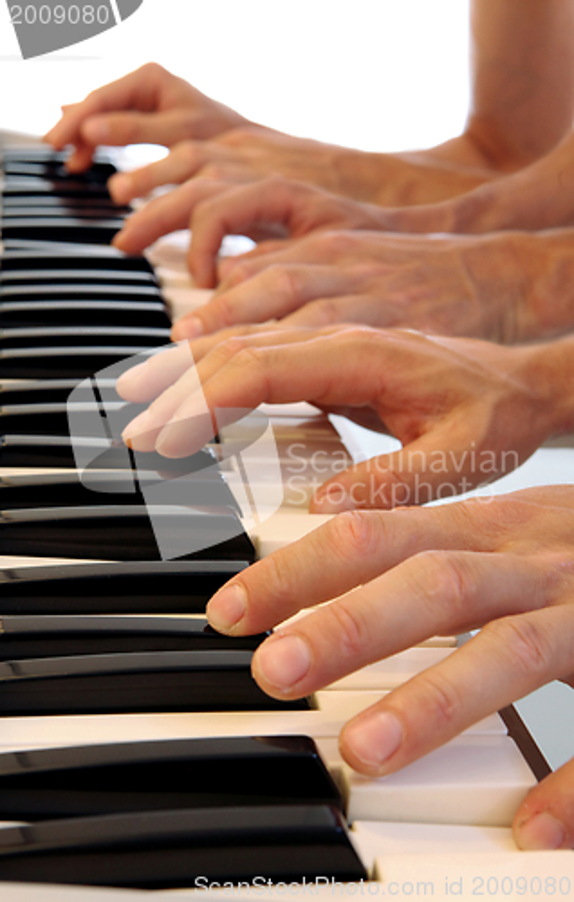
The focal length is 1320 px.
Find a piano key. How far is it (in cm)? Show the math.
Position in the image: (446, 785)
Endpoints: (347, 801), (531, 773)
Apparent size = √((531 − 347)² + (801 − 773)²) = 186 px
Actual size ≈ 4.8 cm
Distance = focal length × actual size / apparent size = 1320 × 4.8 / 186 = 34.1 cm
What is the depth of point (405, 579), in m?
0.37
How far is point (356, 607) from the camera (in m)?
0.36
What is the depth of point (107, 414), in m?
0.47
